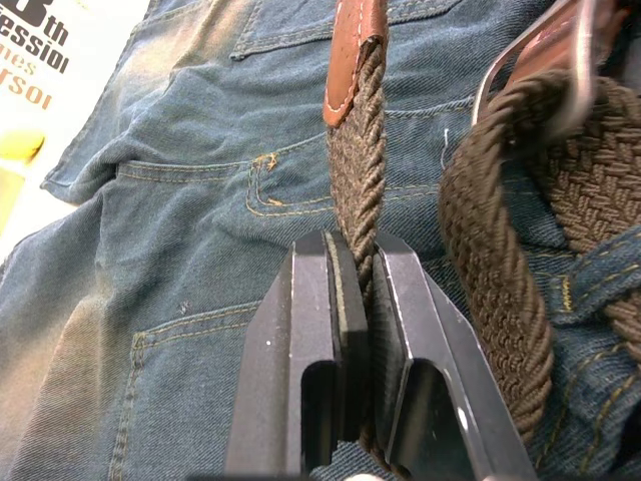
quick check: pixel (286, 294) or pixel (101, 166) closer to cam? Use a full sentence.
In the depth comparison of pixel (286, 294) and pixel (101, 166), the closer one is pixel (286, 294).
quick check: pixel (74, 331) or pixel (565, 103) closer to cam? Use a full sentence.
In the depth comparison of pixel (74, 331) and pixel (565, 103), the closer one is pixel (565, 103).
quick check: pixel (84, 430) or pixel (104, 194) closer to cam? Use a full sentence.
In the depth comparison of pixel (84, 430) and pixel (104, 194), the closer one is pixel (84, 430).
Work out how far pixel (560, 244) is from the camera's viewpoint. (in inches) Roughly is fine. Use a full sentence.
Pixel (560, 244) is at a depth of 4 in.
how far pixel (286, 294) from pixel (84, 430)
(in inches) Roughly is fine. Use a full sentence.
The distance separating pixel (286, 294) and pixel (84, 430) is roughly 9 in.
